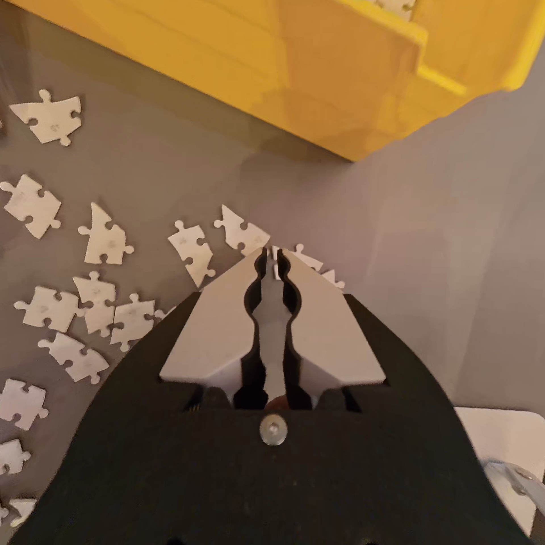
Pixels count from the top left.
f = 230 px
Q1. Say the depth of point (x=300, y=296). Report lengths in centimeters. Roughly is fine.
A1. 9 centimeters

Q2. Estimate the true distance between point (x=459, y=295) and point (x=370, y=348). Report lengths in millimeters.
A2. 174 millimeters

